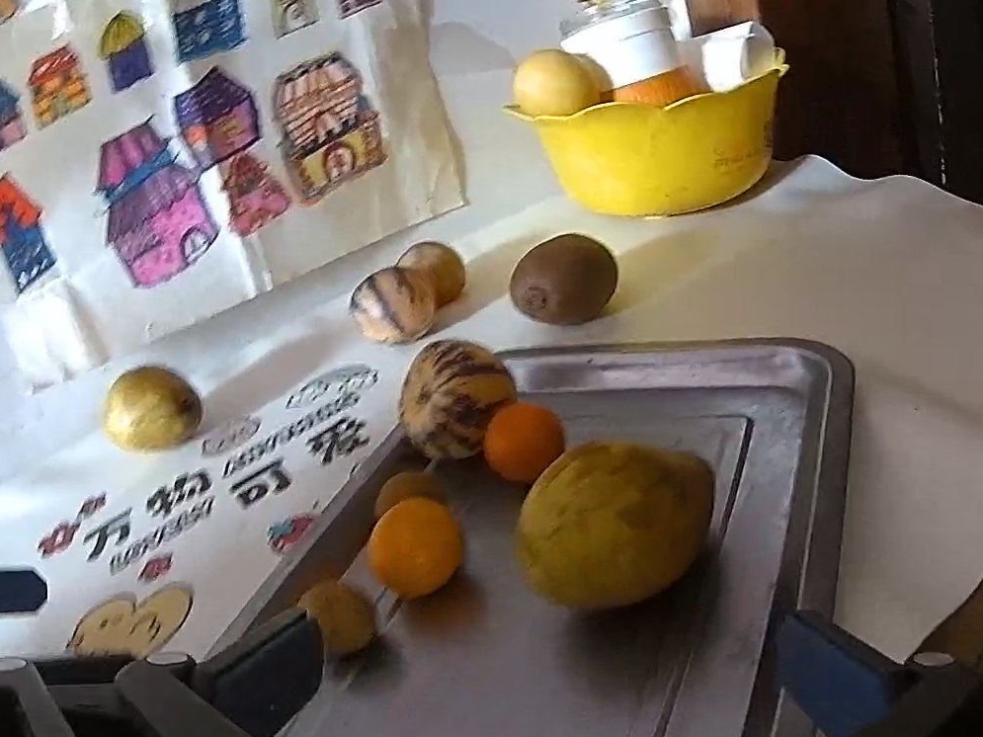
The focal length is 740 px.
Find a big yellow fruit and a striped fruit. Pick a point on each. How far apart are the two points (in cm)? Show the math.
Big yellow fruit: pixel (616, 519), depth ≈ 20.5 cm
Striped fruit: pixel (456, 385), depth ≈ 30.1 cm
Difference across the image ≈ 7.2 cm
Depth difference = 30.1 - 20.5 = 9.6 cm
Distance = sqrt(difference across the image^2 + depth difference^2) = sqrt(7.2^2 + 9.6^2) = 12.0 cm
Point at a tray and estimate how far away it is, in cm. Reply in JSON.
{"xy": [490, 701], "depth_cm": 21.7}
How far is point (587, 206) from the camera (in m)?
0.542
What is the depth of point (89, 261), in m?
0.426
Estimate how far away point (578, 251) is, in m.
0.393
